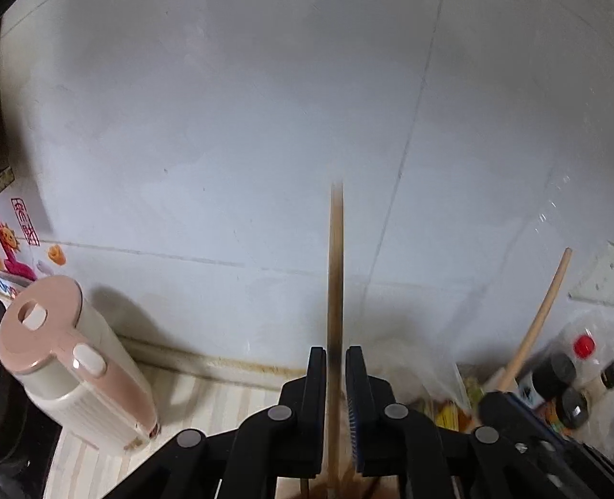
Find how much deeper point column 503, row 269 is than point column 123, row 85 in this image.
Around 8.3 centimetres deeper.
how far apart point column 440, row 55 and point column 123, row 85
Just about 23.7 centimetres.
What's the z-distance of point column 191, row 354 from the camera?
Approximately 40.6 centimetres.
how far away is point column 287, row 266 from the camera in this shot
The depth is 28.5 centimetres.
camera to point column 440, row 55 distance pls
It's about 15.3 centimetres away.
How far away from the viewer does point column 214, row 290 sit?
Roughly 31.6 centimetres from the viewpoint.
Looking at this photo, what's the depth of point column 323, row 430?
I'd estimate 6.9 centimetres.
